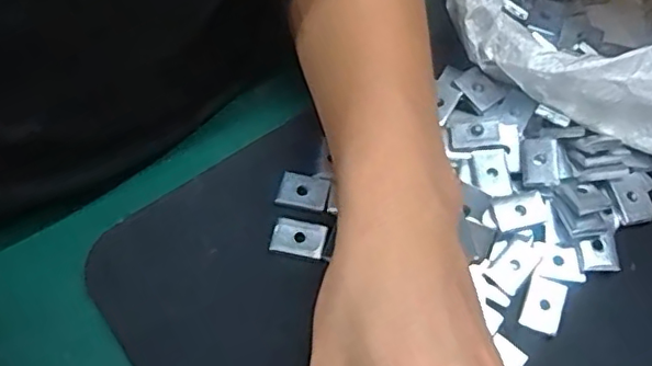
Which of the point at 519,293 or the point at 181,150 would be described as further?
the point at 181,150

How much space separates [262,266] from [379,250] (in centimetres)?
11.3

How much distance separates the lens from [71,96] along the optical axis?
282 millimetres

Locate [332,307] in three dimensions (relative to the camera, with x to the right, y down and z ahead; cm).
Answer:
(0.2, 4.7, 24.0)

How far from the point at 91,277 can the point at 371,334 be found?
0.180m

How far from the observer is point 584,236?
1.088ft

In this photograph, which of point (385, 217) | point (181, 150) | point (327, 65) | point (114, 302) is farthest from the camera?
point (181, 150)

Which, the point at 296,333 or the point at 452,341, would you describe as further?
the point at 296,333

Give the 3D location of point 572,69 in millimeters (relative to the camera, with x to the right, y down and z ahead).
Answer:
(130, -60, 326)

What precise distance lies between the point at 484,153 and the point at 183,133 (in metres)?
0.175

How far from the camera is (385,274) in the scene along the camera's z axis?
0.766 feet

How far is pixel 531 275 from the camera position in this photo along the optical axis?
0.325 m

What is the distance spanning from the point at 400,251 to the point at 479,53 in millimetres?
172

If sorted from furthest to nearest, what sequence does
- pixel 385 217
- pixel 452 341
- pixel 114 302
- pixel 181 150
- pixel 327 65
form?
pixel 181 150 > pixel 114 302 > pixel 327 65 > pixel 385 217 > pixel 452 341

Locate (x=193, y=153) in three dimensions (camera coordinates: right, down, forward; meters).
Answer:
(-0.078, -0.017, 0.380)

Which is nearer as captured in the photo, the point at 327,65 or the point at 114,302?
the point at 327,65

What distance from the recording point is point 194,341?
324 millimetres

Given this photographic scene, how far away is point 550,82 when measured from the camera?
0.339 m

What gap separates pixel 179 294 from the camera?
13.12 inches

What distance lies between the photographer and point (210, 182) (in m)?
0.357

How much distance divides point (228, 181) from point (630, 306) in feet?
0.743

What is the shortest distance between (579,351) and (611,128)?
124mm

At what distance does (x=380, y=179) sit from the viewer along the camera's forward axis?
253 mm
